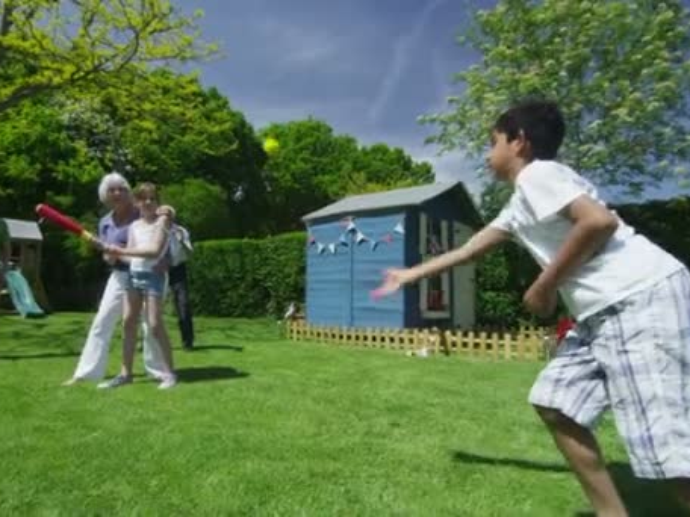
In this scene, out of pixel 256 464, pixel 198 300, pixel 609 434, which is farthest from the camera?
pixel 198 300

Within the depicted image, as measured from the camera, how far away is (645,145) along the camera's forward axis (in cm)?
1613

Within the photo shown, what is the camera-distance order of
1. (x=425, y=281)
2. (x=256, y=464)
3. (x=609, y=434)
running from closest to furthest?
(x=256, y=464)
(x=609, y=434)
(x=425, y=281)

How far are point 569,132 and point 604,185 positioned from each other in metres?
1.63

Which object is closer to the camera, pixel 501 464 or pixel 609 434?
pixel 501 464

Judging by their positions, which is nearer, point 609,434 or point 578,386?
point 578,386

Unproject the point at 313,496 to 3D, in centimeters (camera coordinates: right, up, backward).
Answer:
(-15, -117, -309)

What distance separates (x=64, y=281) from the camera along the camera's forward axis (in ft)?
80.4

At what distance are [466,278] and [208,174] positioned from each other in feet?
78.7

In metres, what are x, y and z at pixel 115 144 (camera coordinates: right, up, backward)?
(-10.68, 5.32, -28.84)

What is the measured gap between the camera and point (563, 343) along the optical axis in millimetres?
2829

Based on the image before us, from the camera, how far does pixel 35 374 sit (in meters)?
6.48

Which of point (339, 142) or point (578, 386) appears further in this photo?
point (339, 142)

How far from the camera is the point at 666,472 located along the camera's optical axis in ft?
7.09

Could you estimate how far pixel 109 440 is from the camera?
3886 mm

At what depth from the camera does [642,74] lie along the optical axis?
15770 mm

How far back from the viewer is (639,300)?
7.53ft

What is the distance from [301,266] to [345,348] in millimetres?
7763

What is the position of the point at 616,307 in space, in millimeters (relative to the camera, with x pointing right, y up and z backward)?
(986, -179, -2342)

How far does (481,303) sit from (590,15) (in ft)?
25.4

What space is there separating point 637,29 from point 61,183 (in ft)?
73.7

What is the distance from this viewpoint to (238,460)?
141 inches

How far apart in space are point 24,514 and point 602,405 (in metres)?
2.58
